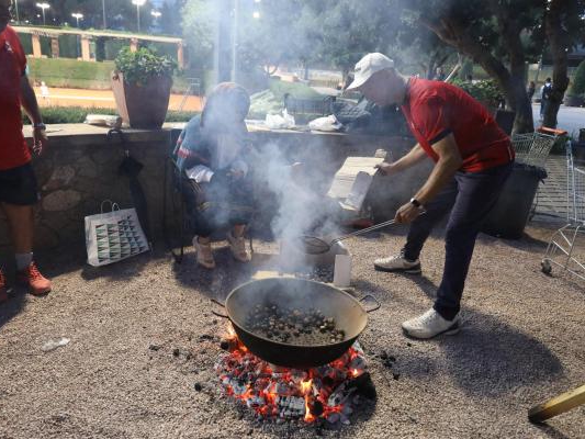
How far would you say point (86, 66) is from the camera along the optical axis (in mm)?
23984

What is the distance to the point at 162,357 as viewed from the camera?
276cm

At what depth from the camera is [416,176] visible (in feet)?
18.6

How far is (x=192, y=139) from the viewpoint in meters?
3.86

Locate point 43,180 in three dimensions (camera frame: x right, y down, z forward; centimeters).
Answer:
(-231, -36, 381)

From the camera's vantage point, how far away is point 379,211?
5.60 metres

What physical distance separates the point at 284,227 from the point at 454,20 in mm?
9083

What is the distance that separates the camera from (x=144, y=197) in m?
4.34

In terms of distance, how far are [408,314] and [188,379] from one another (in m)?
1.91

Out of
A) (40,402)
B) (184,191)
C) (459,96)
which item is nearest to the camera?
(40,402)

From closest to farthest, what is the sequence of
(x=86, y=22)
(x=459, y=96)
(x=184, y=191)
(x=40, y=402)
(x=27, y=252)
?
(x=40, y=402) < (x=459, y=96) < (x=27, y=252) < (x=184, y=191) < (x=86, y=22)

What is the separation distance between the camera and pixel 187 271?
13.0 ft

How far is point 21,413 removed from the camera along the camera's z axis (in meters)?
2.23

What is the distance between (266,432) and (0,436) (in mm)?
1343

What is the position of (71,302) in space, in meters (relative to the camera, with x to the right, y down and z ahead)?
(-1.76, 0.66, 3.28)

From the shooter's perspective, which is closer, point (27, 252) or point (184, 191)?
point (27, 252)

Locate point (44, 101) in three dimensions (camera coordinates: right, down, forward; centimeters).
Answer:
(-856, -407, 1420)

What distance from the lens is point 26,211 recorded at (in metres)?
3.28

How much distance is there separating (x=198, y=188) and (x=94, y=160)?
1160mm

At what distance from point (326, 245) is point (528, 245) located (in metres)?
3.03

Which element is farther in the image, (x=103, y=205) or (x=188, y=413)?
(x=103, y=205)

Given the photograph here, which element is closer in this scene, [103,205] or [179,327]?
[179,327]

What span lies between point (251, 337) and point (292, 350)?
23 centimetres
